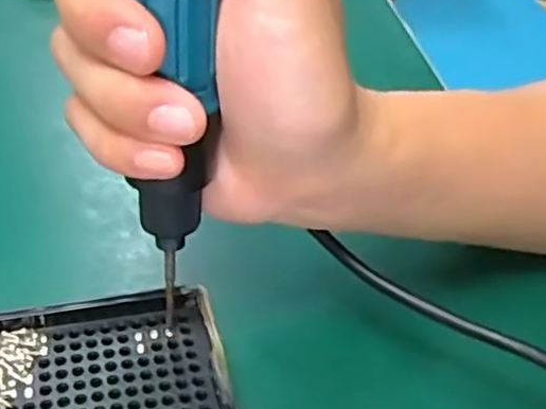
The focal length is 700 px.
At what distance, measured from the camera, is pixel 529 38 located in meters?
2.100

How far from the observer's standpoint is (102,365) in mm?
249

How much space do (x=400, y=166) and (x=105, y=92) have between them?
0.101m

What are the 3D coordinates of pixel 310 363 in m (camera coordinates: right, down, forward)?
(0.014, 0.062, 0.274)

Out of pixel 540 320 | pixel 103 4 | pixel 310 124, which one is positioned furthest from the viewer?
pixel 540 320

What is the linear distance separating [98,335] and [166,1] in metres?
0.132

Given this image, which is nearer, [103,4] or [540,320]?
[103,4]

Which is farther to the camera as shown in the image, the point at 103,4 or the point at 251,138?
the point at 251,138

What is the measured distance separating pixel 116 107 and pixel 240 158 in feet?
0.150

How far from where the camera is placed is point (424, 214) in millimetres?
262

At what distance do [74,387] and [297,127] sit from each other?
0.123m

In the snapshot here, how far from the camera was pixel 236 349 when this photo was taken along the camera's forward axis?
0.273 metres

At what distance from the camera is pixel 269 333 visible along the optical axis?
0.919ft

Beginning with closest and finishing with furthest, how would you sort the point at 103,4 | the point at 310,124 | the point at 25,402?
1. the point at 103,4
2. the point at 310,124
3. the point at 25,402

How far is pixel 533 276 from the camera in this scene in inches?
12.66

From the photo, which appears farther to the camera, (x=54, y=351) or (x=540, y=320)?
(x=540, y=320)

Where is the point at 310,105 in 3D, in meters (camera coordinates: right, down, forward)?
(0.010, -0.028, 0.200)

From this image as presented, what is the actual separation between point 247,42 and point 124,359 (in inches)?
4.95

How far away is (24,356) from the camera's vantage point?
24.6 cm

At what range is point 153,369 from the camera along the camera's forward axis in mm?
250

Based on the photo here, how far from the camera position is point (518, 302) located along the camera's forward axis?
315 mm

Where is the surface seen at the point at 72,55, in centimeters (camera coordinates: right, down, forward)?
(-5.7, -4.2, 19.4)

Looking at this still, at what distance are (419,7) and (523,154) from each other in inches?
81.39
